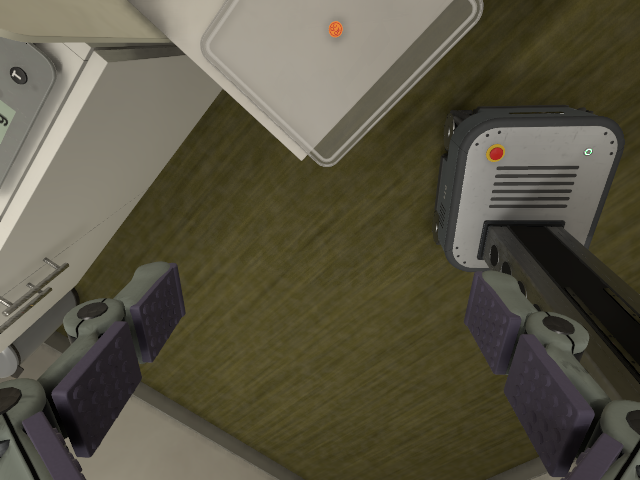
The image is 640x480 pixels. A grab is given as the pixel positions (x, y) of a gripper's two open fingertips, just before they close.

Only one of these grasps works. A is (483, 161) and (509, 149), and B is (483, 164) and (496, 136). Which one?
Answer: A

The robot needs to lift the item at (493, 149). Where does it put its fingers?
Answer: [[489, 166], [503, 139]]

